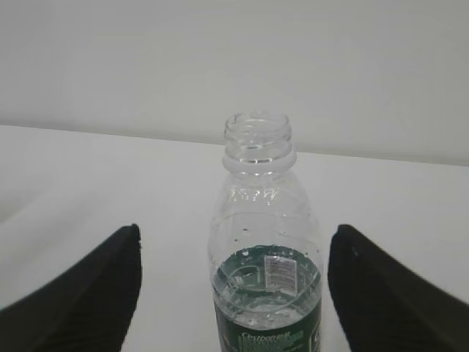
<question>Work out how far the gripper fingertips are from the bottle seen at <266, 264>.
A. 7.2 cm
B. 14.5 cm
C. 29.1 cm
D. 58.5 cm</question>
<answer>A</answer>
